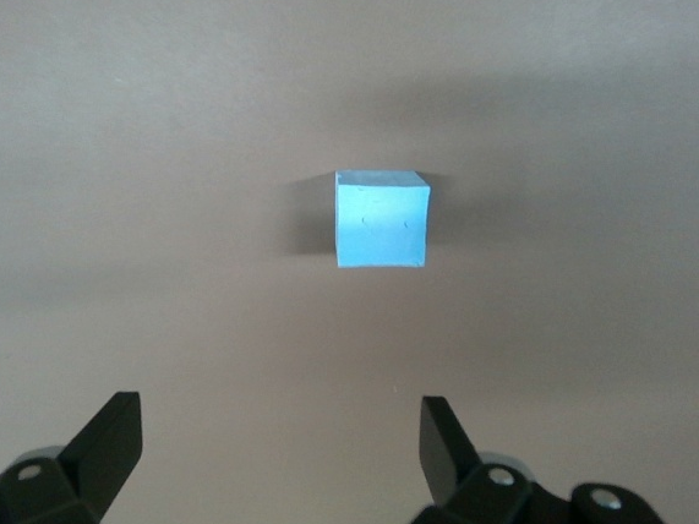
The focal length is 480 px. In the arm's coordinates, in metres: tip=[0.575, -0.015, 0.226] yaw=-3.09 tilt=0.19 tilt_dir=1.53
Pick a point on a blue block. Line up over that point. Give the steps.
Blue block: at (378, 205)
Spot straight below the gripper: (302, 245)
Error right in the image ~ 0.053 m
Error up in the image ~ 0.043 m
Image right, in the arm's axes = (cos(yaw), sin(yaw)) = (cos(-3.09), sin(-3.09)) = (-0.999, -0.052)
Image up, in the arm's axes = (-sin(yaw), cos(yaw)) = (0.052, -0.999)
Move = error right * image right + error up * image up = 0.053 * (-0.999, -0.052) + 0.043 * (0.052, -0.999) = (-0.051, -0.046) m
Target = tip + move = (0.575, -0.015) + (-0.051, -0.046) = (0.524, -0.061) m
Length of the move = sqrt((-0.051)**2 + (-0.046)**2) = 0.069 m
Lined up before moving (within 0.02 m)? 0.069 >= 0.02, so no
